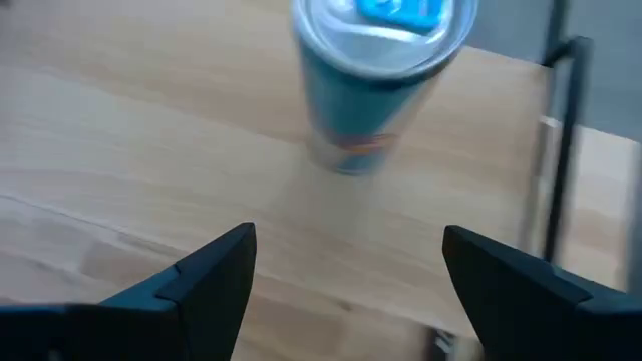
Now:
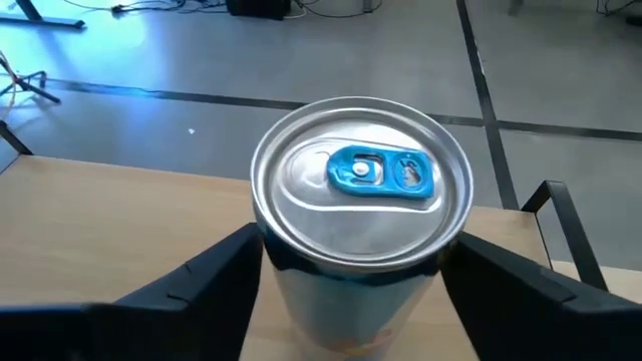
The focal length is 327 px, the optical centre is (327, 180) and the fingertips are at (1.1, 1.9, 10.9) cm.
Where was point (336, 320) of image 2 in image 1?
[342, 122]
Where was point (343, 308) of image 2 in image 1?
[351, 110]
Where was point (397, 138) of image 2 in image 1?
out of view
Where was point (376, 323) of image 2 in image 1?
[377, 124]
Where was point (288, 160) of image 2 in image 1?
out of view
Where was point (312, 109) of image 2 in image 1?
out of view
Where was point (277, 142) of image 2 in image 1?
out of view
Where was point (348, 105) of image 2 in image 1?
out of view
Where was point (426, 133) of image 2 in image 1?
out of view
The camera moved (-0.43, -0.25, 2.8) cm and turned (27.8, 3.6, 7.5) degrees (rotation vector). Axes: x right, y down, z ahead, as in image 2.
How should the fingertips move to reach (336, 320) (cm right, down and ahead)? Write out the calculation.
Same point in image 1: (342, 122)
Lens distortion: small
Without the rotation = (342, 122) rotated by (-27.8, -3.6, -7.5) degrees = (324, 284)
Disparity in y = 284 − 320 = -36 px
Pixels from centre = 284 − 180 = 104 px
Depth = (focal length × move down − pixels from centre × move ahead) ÷ disparity = (327 × (-0.25) − 104 × 2.8) ÷ (-36) = (-81.75 − 291.2) ÷ (-36) = -372.95 ÷ (-36) = 10.4 cm
Right of the camera = (x − centre x) × depth ÷ focal length = (336 − 327) × 10.4 ÷ 327 = 0.3 cm
Down from the camera = (y − centre y) × depth ÷ focal length = (320 − 180) × 10.4 ÷ 327 = 4.5 cm
Offset = (right, down, depth) − fingertips = (0.3, 4.5, 10.4) − (1.1, 1.9, 10.9) = (-0.8, 2.6, -0.5) cm
Is that point where the fingertips would close? no
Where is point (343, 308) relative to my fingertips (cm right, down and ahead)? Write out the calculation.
Same point in image 1: (351, 110)
Lens distortion: small
Without the rotation = (351, 110) rotated by (-27.8, -3.6, -7.5) degrees = (331, 270)
Disparity in y = 270 − 308 = -38 px
Pixels from centre = 270 − 180 = 90 px
Depth = (focal length × move down − pixels from centre × move ahead) ÷ disparity = (327 × (-0.25) − 90 × 2.8) ÷ (-38) = (-81.75 − 252) ÷ (-38) = -333.75 ÷ (-38) = 8.8 cm
Right of the camera = (x − centre x) × depth ÷ focal length = (343 − 327) × 8.8 ÷ 327 = 0.4 cm
Down from the camera = (y − centre y) × depth ÷ focal length = (308 − 180) × 8.8 ÷ 327 = 3.4 cm
Offset = (right, down, depth) − fingertips = (0.4, 3.4, 8.8) − (1.1, 1.9, 10.9) = (-0.7, 1.5, -2.1) cm
Is that point where the fingertips would close? maybe
